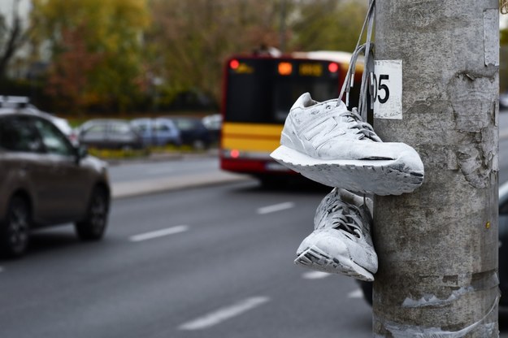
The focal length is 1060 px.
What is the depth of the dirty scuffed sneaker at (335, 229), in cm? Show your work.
Opposite edges: (358, 195), (332, 273)
Actual size across the view ~ 18.5 cm
Size in the image = sqrt((358 - 332)**2 + (273 - 195)**2) = 82 px
Distance from the camera = focal length * actual size / size in the image = 1060 * 18.5 / 82 = 239.1 cm
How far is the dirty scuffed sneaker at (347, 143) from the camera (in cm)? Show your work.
Opposite edges: (286, 117), (421, 184)
Actual size across the view ~ 33.5 cm
Size in the image = sqrt((421 - 286)**2 + (184 - 117)**2) = 151 px
Distance from the camera = focal length * actual size / size in the image = 1060 * 33.5 / 151 = 235.2 cm
